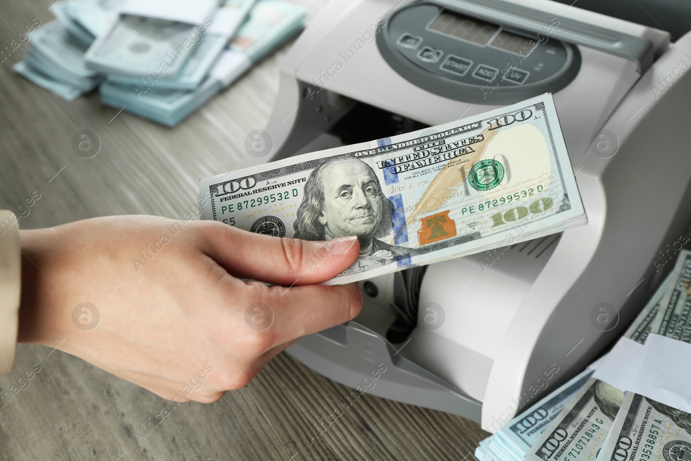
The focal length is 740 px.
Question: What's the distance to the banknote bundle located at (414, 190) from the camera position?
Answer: 0.309 metres

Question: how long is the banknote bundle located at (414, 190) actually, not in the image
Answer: 0.152 metres

